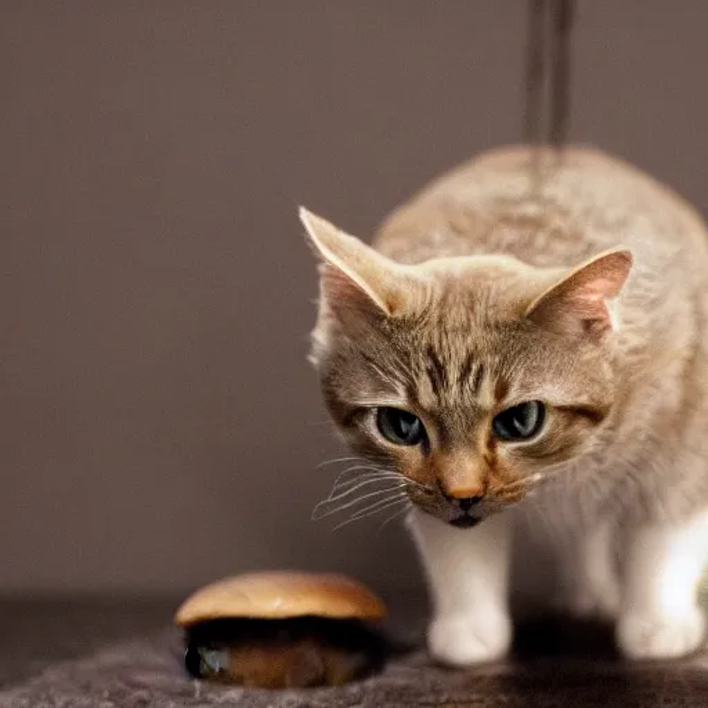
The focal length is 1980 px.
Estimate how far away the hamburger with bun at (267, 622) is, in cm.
67.5
